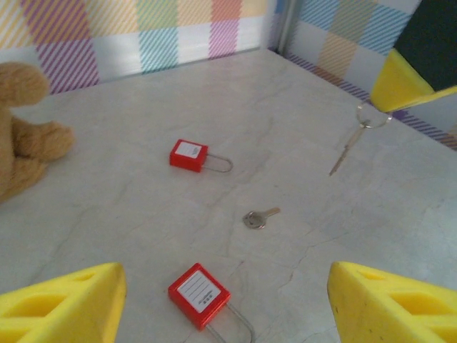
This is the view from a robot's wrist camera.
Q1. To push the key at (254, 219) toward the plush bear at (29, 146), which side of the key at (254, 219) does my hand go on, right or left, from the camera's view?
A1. right

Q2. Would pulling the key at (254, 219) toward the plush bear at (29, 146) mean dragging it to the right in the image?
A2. no

